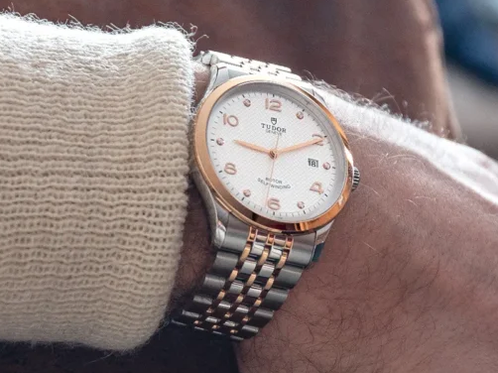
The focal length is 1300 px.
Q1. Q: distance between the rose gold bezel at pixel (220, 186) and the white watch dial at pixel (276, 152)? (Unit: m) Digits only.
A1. 0.021

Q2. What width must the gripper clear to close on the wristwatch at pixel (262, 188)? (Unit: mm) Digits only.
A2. 35

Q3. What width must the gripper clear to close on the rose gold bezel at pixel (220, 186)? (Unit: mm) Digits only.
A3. 39

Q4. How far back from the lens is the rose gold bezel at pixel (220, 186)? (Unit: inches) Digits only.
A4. 11.4

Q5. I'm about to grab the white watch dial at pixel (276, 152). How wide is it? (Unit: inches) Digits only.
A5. 1.4

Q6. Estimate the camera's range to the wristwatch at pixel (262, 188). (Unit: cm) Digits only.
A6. 29.7

